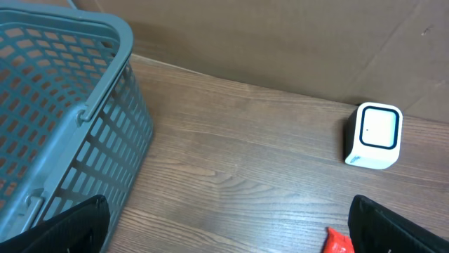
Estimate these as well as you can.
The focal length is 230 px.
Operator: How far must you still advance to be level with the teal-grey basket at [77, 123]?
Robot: 17.9cm
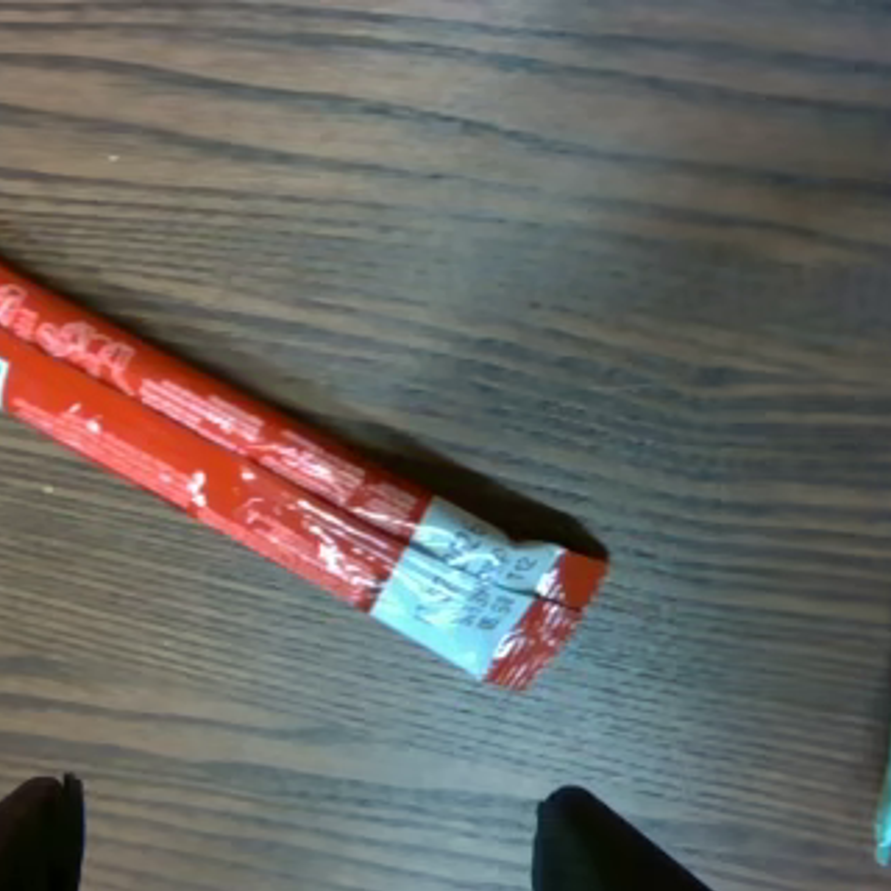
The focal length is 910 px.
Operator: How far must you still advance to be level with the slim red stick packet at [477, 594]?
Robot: 6.9cm
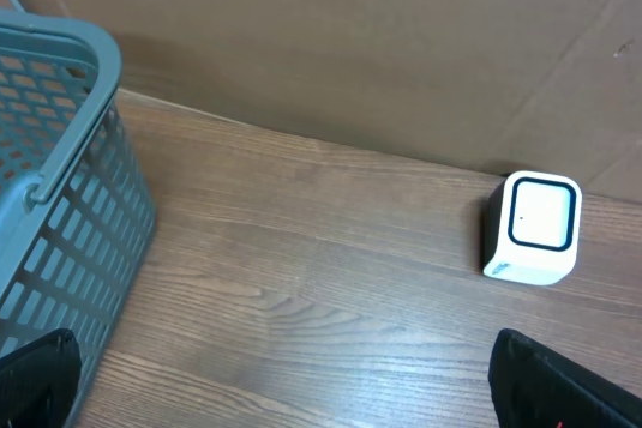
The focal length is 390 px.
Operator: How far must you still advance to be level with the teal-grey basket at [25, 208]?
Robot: 17.9cm
